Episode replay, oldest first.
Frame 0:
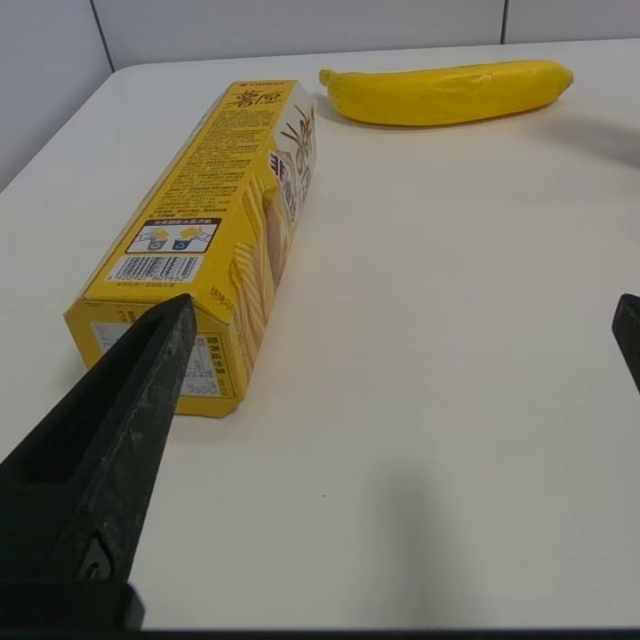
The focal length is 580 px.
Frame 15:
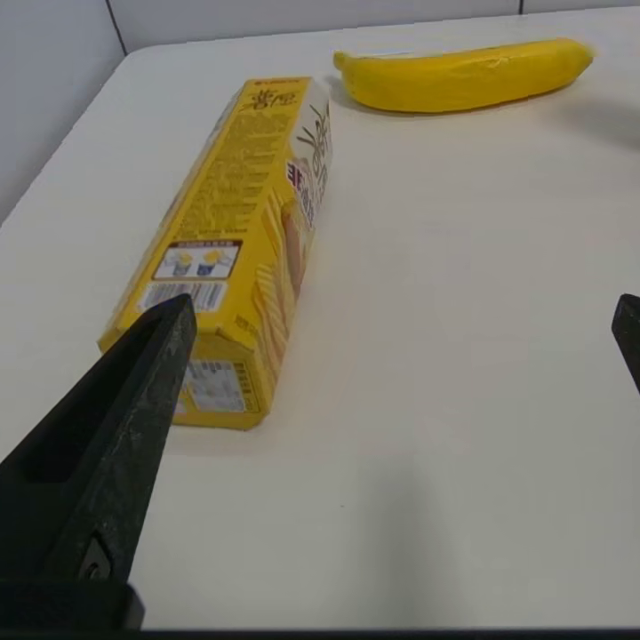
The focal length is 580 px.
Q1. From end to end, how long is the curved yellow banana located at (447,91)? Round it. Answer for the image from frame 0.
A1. 7 inches.

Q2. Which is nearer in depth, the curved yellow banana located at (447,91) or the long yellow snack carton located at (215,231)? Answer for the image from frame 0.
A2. The long yellow snack carton.

